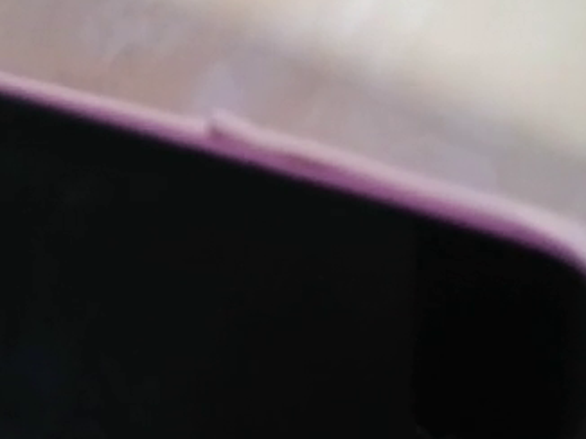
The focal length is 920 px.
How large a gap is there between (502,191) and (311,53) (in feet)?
0.115

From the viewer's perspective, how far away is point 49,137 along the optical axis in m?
0.108

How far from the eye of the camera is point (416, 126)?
120 millimetres

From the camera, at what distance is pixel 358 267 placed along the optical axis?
9.9 centimetres

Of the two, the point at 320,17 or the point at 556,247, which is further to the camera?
the point at 320,17

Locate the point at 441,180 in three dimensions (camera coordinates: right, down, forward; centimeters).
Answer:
(1.9, -0.5, 11.7)

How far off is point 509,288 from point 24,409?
57mm

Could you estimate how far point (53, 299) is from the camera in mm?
105

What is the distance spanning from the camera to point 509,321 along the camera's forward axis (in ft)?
0.315

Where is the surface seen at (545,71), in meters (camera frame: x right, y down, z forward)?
(0.031, -0.018, 0.112)

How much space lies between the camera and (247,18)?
0.136 meters

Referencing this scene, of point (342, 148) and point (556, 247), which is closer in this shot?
point (556, 247)

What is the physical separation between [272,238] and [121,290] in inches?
0.73

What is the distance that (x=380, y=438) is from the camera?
0.316 ft

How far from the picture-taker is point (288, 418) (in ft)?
0.323

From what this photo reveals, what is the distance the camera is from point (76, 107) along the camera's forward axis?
109 millimetres

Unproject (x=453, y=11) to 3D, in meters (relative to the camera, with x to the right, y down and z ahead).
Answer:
(0.021, -0.027, 0.119)

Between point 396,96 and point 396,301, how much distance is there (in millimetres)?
34

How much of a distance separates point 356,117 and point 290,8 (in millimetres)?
21

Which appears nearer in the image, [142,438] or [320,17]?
[142,438]
